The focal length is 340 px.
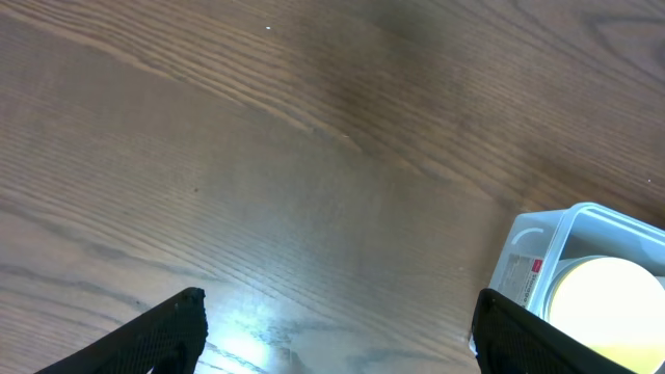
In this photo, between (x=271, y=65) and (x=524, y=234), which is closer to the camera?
(x=524, y=234)

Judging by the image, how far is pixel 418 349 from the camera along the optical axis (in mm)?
363

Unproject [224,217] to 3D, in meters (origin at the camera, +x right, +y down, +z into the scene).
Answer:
(-0.116, 0.032, 0.357)

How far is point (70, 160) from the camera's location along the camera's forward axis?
0.350m

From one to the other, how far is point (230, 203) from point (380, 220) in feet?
0.535

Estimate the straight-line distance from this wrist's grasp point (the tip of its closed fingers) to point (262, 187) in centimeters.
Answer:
28.0

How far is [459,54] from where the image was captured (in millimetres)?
388

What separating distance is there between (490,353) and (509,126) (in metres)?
0.361

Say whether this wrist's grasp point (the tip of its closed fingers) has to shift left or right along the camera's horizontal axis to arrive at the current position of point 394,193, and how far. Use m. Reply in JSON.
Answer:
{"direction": "right", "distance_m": 0.067}

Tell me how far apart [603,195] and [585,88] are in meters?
0.128

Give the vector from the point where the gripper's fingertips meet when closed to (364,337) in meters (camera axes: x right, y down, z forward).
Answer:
(0.033, 0.126, 0.264)

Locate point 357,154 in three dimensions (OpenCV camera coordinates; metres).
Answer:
(0.026, -0.037, 0.372)

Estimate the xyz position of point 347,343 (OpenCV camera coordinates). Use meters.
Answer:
(0.014, 0.166, 0.358)

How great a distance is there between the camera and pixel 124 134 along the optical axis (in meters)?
0.356

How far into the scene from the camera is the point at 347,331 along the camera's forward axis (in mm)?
359

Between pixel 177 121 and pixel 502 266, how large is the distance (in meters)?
0.381

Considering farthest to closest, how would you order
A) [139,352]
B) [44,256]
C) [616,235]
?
[44,256] → [616,235] → [139,352]

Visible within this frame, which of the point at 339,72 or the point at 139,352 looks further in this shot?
the point at 339,72

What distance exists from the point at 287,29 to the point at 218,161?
0.166 m

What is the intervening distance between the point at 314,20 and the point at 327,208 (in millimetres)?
212

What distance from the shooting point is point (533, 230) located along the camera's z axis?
1.083 feet

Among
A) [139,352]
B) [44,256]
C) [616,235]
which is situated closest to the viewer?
[139,352]

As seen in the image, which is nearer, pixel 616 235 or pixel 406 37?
pixel 616 235

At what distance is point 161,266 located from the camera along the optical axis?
1.147 feet

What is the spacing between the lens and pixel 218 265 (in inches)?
13.93

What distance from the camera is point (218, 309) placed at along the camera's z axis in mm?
351

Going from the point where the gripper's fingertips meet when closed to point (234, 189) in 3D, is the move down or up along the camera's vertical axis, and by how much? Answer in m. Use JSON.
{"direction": "up", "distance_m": 0.032}
